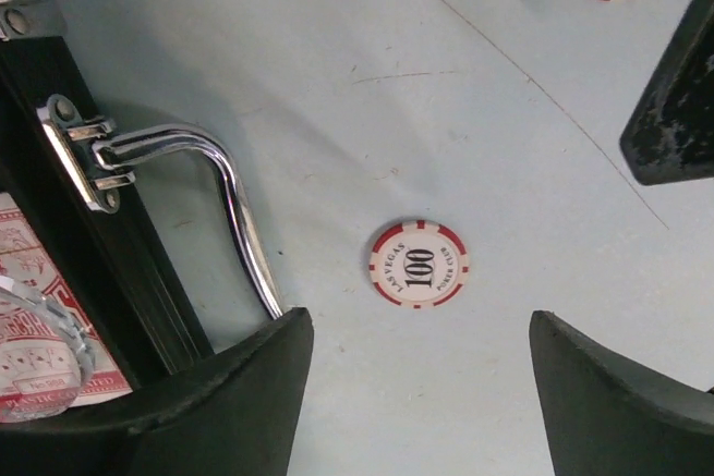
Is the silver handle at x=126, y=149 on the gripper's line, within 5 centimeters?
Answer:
no
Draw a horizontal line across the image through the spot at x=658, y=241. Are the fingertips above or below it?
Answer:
below
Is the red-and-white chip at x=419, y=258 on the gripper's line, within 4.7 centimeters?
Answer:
yes
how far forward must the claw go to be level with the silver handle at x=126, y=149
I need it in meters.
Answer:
0.032 meters
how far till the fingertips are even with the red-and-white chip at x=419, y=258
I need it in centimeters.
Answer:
4.1 centimeters
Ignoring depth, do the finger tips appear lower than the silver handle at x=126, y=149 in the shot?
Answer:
yes
